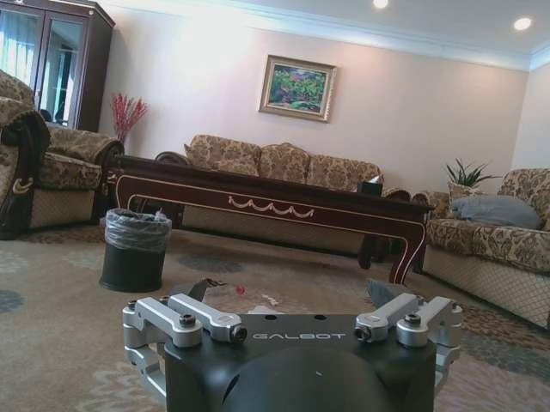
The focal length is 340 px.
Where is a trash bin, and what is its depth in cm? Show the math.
Pixel: (136, 236)
Edges: (106, 248), (164, 255)
Size in pixels = sqrt((164 - 106)^2 + (255 - 248)^2) = 58 px
True size ≈ 20.3 cm
Depth = focal length * true size / size in pixels = 340 * 20.3 / 58 = 119.0 cm
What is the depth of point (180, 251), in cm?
203.4
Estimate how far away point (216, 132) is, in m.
3.851
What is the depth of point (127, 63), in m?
3.828
